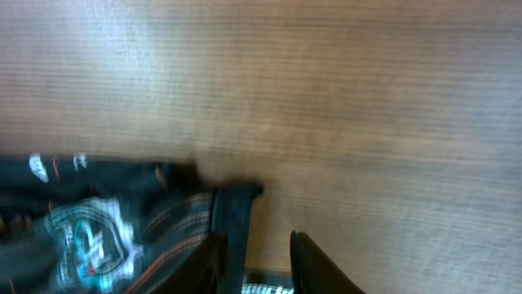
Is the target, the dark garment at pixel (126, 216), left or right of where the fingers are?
Left

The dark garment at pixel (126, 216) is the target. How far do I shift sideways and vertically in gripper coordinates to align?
Left: 2.9 inches / down: 1.0 inches

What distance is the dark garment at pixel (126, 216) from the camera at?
5.8 inches

